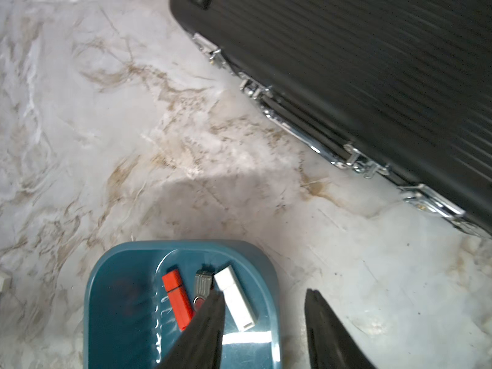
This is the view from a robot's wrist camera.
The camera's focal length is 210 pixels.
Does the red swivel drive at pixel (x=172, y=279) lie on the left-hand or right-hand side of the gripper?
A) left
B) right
A
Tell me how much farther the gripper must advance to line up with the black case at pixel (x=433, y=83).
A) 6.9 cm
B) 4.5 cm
A
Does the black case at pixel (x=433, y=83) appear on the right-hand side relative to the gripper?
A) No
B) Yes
B
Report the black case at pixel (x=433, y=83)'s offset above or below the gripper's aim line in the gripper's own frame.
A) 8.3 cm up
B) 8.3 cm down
A
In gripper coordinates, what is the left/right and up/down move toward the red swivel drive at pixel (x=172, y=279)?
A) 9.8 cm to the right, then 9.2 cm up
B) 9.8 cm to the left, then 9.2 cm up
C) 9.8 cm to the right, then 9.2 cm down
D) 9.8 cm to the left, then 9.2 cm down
D
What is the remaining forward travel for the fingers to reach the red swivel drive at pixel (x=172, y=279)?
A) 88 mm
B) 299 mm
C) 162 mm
A
